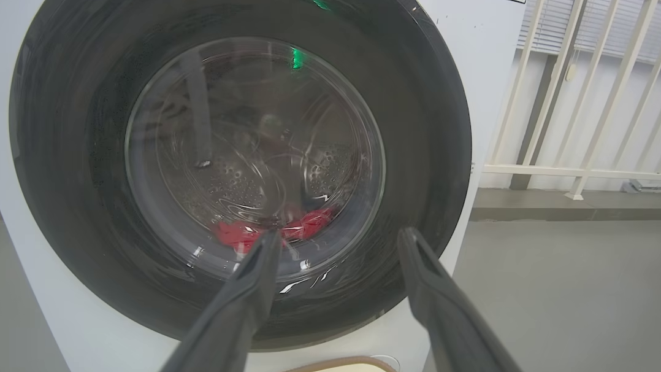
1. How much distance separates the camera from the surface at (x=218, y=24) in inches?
About 11.7 inches.
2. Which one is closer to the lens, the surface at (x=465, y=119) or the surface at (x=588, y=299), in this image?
The surface at (x=465, y=119).
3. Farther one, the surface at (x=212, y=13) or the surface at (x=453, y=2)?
The surface at (x=453, y=2).
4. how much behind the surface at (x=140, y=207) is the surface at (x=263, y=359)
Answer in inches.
About 4.4 inches.
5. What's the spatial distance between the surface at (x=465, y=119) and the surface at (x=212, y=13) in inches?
About 11.0 inches.
